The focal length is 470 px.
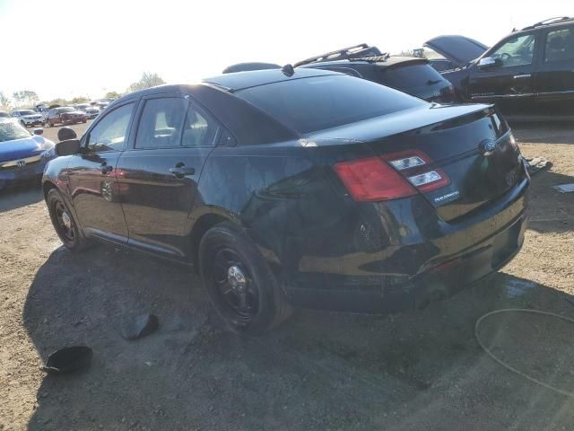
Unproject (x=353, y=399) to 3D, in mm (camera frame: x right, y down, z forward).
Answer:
(349, 958, 2479)

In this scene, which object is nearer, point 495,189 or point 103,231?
point 495,189

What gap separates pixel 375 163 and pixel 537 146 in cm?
589

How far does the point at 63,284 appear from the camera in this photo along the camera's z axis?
4.50m

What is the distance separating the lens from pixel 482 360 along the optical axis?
8.64ft

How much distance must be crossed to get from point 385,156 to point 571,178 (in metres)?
4.16

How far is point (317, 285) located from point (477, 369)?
38.6 inches

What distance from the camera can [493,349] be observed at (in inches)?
107

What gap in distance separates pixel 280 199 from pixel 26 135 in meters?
9.67

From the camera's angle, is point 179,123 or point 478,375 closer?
point 478,375

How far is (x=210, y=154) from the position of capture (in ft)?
9.93

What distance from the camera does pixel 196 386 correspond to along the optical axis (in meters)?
2.76

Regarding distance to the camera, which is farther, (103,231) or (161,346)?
(103,231)

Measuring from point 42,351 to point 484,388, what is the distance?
292 cm

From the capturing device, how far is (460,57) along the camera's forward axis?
9422 millimetres

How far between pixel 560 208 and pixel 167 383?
157 inches

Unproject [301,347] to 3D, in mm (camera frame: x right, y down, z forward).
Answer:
(94, 833, 3008)

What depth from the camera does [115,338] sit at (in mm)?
3426

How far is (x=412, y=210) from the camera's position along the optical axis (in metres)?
2.29

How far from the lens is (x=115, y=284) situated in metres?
4.34

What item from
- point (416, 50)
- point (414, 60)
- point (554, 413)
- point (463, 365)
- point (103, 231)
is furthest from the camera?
point (416, 50)

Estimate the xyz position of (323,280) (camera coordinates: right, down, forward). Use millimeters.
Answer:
(193, 346, 2523)

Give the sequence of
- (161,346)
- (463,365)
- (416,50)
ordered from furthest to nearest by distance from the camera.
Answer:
1. (416,50)
2. (161,346)
3. (463,365)
